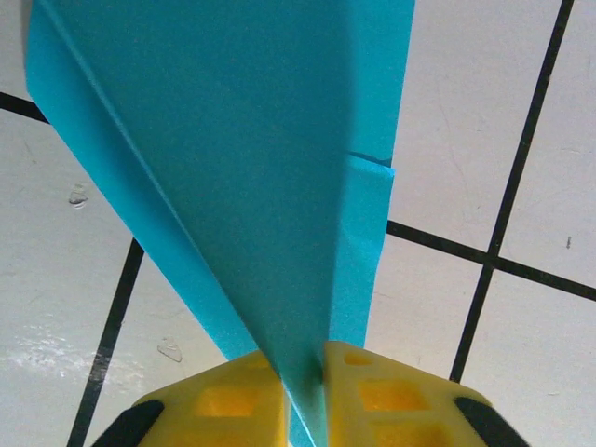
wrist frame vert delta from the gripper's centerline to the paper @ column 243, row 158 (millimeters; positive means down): -46
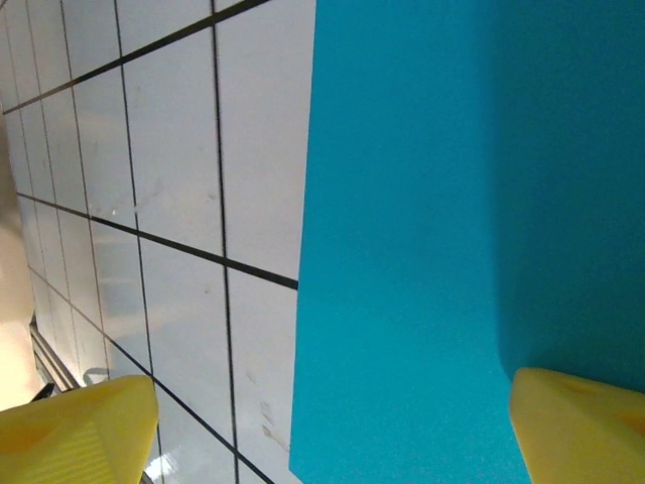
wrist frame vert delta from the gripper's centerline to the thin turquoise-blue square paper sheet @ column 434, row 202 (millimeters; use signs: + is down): -37
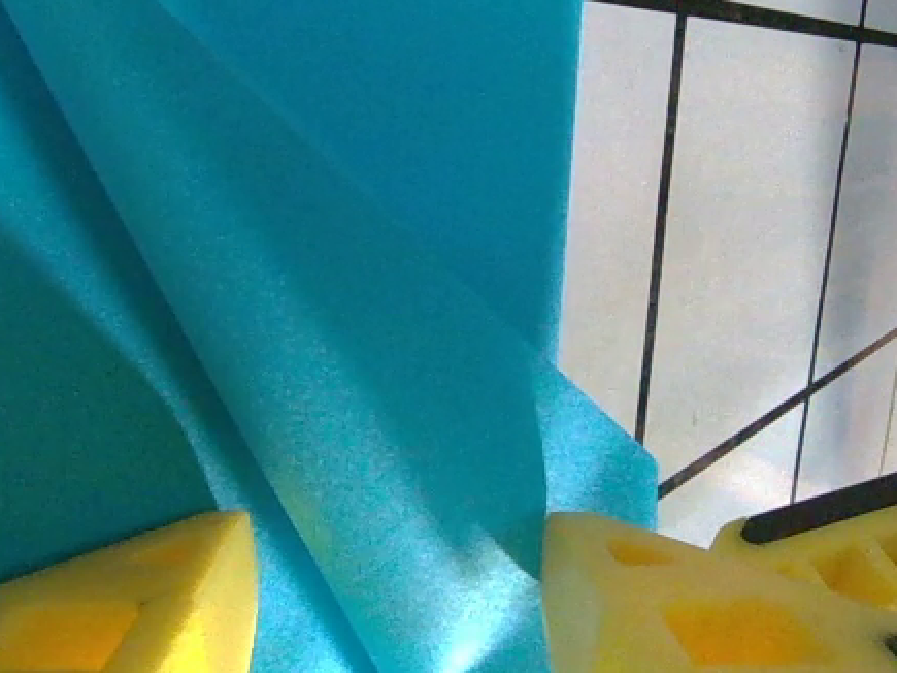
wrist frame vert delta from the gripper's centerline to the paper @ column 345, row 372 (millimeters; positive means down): -23
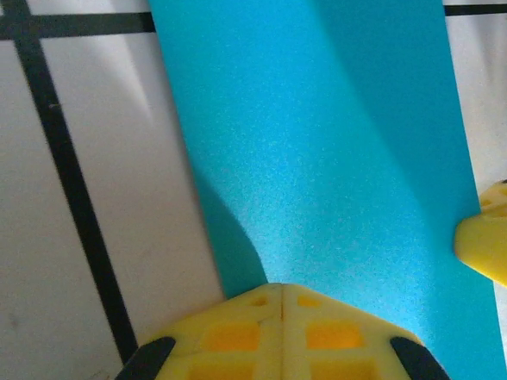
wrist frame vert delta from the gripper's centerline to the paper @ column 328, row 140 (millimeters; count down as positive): -37
